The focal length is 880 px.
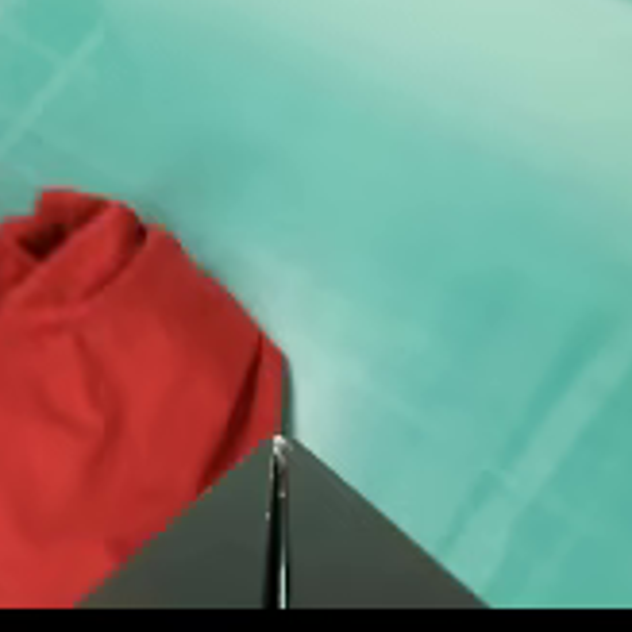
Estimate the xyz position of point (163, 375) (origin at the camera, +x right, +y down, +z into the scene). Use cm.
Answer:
(-8.3, 3.2, 47.4)

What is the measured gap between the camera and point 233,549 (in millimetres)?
118

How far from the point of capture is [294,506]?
5.41 inches

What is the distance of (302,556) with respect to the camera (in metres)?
0.125

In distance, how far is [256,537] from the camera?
0.410 feet

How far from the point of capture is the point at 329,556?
0.382 feet

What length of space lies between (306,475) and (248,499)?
15mm

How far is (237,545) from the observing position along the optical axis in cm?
12.0

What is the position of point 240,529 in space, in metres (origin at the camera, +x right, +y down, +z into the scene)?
(-0.011, 0.030, 0.125)

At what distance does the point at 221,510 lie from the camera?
0.131 metres

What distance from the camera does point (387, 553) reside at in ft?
0.386

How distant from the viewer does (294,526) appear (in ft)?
0.440

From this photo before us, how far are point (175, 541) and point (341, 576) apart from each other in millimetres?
24

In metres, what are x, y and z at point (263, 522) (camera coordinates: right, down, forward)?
(-0.008, 0.031, 0.132)
